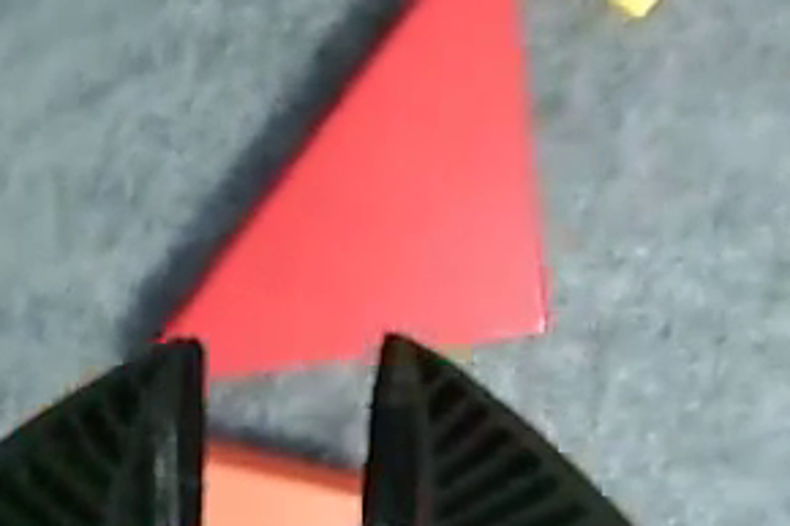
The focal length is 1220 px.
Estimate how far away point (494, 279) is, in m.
0.19
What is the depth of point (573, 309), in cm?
20.6
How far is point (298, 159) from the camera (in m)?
0.19
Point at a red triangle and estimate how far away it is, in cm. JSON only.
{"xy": [401, 222], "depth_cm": 19.1}
